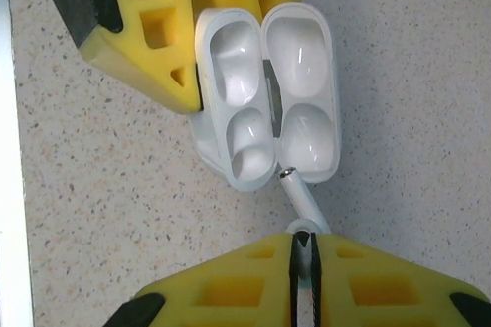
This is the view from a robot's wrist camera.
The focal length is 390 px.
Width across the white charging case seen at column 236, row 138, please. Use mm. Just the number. 40
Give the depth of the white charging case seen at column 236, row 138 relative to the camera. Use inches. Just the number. 5
